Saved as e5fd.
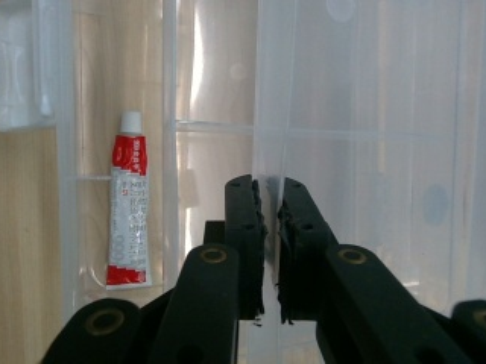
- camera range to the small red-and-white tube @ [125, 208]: 21.4 cm
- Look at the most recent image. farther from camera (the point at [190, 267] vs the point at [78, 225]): the point at [78, 225]
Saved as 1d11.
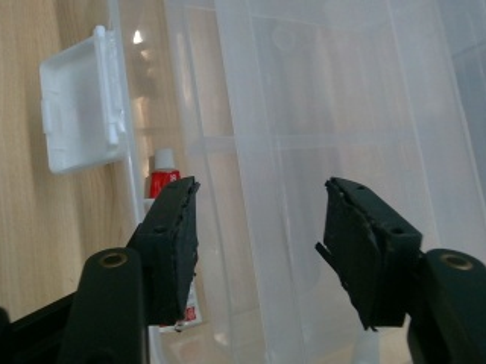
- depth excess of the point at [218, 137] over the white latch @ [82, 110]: 8.7 cm
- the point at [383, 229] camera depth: 7.4 cm
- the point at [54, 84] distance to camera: 17.5 cm
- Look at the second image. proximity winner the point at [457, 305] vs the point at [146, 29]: the point at [457, 305]
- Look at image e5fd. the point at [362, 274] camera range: 6.7 cm
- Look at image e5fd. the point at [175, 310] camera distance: 5.6 cm
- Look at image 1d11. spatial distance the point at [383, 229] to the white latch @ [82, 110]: 15.5 cm
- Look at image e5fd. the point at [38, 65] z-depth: 13.2 cm
